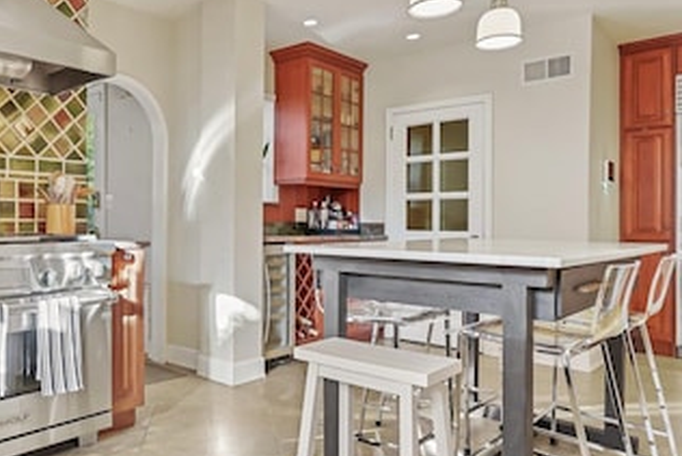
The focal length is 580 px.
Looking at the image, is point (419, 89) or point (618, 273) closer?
point (618, 273)

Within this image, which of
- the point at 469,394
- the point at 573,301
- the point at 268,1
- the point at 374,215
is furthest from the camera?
the point at 374,215

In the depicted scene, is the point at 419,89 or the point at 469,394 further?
the point at 419,89

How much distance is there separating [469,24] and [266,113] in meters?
1.66

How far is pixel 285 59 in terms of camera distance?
4.77 m

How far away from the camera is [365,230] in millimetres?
5613

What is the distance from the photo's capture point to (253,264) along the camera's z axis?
374 centimetres

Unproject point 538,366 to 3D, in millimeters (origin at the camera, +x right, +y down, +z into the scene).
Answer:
(1293, 960, 4458)

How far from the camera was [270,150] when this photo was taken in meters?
4.81

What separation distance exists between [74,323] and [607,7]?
160 inches

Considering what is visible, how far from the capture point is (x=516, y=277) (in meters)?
1.87

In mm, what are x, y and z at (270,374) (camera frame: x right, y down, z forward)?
(-501, 997, 3911)

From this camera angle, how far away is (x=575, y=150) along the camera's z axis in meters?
4.59

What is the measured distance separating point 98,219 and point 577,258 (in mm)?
3546

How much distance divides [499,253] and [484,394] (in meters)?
1.42

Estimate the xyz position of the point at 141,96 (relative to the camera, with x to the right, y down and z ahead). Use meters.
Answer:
(-1.38, -0.91, 3.76)

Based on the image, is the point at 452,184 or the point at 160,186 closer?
the point at 160,186

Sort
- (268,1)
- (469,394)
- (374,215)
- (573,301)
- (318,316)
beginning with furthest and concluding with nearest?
(374,215), (318,316), (268,1), (469,394), (573,301)

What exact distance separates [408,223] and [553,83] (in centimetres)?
158

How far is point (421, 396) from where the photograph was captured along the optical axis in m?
1.79

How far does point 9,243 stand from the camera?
2.11m

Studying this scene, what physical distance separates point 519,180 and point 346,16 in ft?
5.97

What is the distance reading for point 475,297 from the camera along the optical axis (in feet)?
6.43
